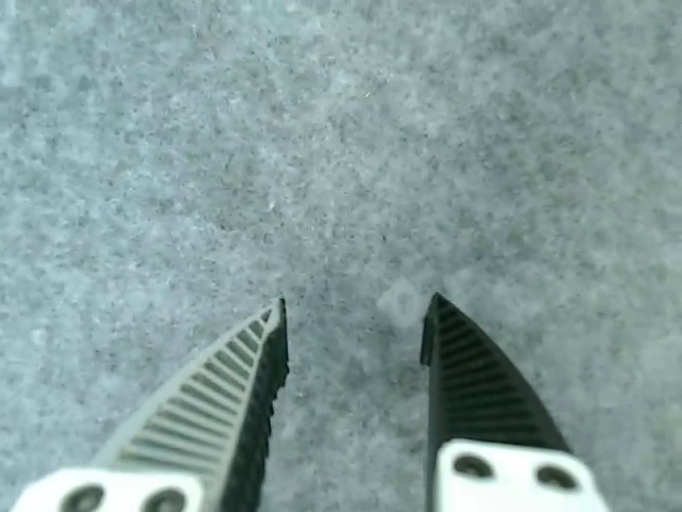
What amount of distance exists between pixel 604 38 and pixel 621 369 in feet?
0.341

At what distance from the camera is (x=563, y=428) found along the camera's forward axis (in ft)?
0.505

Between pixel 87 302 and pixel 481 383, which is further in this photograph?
pixel 87 302

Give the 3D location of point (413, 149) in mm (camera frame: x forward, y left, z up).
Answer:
(145, -23, 32)

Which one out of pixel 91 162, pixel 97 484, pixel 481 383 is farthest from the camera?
pixel 91 162

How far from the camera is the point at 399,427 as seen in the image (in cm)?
14.9

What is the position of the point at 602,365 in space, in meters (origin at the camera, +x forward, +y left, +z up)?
(0.154, -0.084, -0.034)

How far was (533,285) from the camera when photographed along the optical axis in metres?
0.150

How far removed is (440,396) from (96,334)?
99 millimetres

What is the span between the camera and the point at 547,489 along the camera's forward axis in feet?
0.236

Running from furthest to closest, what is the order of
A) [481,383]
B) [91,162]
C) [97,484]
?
[91,162] → [481,383] → [97,484]

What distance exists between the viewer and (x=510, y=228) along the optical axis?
149 millimetres

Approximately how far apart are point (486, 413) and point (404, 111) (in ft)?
0.298

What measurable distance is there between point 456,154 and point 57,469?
0.491 ft

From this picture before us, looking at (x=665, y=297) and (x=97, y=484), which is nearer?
(x=97, y=484)

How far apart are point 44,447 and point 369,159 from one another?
126mm

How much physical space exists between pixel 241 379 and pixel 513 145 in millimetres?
106

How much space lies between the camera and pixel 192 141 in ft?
0.453

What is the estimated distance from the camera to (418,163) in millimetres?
145

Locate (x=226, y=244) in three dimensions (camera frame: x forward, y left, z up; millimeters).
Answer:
(140, 33, 4)

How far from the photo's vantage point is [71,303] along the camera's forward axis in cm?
13.7

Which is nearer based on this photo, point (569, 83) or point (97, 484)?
point (97, 484)

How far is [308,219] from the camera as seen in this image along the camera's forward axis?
5.60 inches
